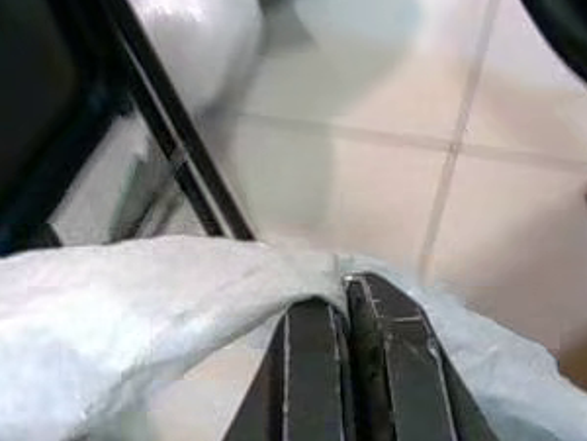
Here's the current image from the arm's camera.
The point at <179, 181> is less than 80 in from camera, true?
Yes
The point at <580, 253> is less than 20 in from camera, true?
No
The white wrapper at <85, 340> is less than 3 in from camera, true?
No
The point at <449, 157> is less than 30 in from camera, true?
No
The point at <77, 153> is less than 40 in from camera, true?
Yes
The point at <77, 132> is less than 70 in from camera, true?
Yes
